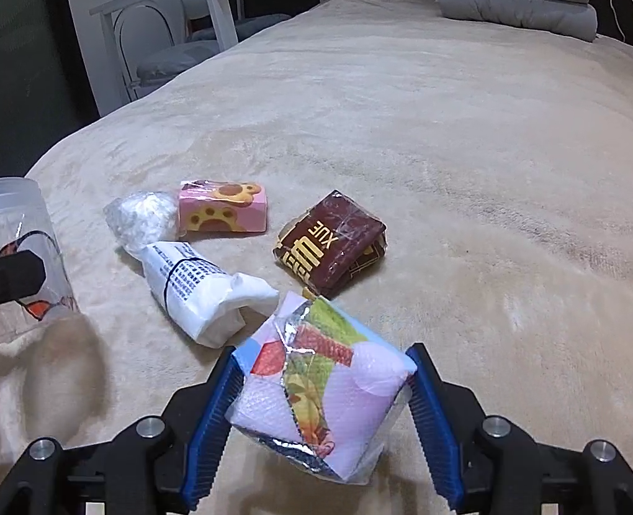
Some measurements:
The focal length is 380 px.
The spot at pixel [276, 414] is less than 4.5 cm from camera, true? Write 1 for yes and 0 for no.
0
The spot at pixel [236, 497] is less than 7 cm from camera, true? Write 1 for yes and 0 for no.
0
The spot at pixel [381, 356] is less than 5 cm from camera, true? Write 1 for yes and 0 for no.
0
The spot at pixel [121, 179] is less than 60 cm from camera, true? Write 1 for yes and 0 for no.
1
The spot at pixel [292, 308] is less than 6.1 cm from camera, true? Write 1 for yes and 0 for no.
0
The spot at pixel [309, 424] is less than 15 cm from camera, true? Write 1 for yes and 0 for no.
1
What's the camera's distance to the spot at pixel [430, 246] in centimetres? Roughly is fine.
23
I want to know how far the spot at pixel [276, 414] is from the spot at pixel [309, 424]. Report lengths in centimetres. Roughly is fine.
1
